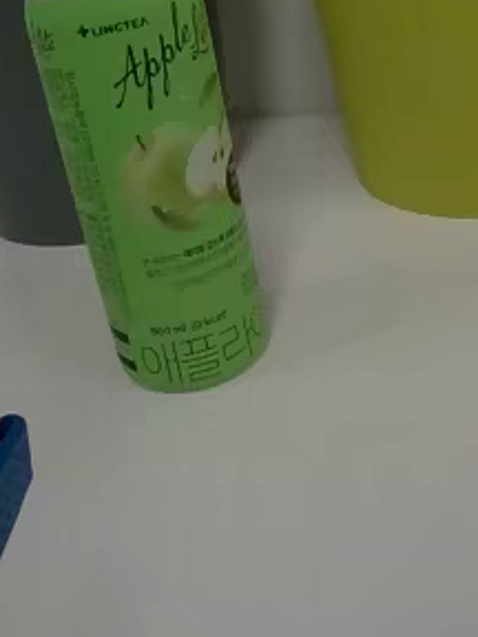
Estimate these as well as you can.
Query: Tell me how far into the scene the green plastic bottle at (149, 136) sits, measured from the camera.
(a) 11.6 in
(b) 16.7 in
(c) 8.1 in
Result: (a)
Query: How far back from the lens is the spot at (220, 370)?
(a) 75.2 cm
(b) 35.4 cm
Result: (b)
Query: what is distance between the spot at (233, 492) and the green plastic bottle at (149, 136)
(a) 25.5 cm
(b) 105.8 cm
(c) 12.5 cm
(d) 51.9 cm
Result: (c)
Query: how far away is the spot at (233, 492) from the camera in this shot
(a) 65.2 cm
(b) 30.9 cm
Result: (b)
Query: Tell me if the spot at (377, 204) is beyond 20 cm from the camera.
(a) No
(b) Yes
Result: (b)
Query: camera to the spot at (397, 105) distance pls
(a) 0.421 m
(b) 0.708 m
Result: (a)
